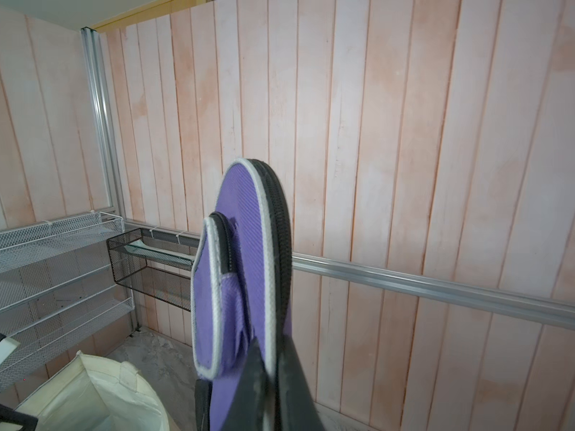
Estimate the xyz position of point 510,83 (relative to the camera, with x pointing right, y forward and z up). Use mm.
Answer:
(347, 390, 191)

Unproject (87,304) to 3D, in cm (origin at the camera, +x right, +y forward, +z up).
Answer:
(-60.1, 69.8, -24.9)

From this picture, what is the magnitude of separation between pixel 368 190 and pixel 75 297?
2.750 feet

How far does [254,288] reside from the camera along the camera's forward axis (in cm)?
8.3

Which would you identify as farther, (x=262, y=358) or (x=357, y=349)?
(x=357, y=349)

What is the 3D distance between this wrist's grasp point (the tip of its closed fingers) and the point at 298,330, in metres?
0.63

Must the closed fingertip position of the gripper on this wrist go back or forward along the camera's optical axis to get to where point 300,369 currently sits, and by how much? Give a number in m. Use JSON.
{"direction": "back", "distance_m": 0.020}

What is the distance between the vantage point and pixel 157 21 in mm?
633

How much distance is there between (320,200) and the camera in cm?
57.9

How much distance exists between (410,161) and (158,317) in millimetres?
938

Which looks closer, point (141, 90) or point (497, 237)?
point (497, 237)

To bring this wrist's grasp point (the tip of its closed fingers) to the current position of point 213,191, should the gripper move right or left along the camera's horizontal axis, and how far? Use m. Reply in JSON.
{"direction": "left", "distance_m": 0.212}

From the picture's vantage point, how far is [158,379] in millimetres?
706

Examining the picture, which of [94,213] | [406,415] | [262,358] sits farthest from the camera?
[94,213]

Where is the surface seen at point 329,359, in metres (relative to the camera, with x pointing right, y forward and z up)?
(0.107, 0.640, -0.351)

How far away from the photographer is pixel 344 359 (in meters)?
0.62

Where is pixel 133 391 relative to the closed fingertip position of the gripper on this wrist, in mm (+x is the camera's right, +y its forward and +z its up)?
(-244, 282, -213)

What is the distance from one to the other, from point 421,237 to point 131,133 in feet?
2.85

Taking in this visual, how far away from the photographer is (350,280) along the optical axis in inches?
20.84

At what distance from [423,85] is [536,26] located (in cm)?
14.6

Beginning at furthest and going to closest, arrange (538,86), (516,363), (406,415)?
(406,415) > (516,363) > (538,86)

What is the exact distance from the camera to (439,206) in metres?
0.47

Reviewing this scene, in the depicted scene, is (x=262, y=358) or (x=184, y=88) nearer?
(x=262, y=358)

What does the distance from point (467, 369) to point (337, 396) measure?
31.2 cm

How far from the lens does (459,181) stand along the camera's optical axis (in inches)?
17.63

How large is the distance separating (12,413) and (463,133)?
77.9 cm

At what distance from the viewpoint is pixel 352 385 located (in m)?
0.62
